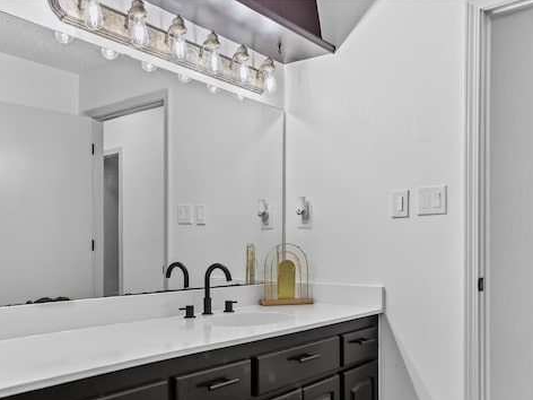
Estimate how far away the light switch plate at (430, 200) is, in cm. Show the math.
Endpoints: (431, 186), (431, 215)
Actual span: about 12.2 cm
Span in pixels = 215 - 186 = 29 px
Focal length: about 520 px
Distance from the camera = focal length * actual span / span in pixels = 520 * 12.2 / 29 = 218.8 cm
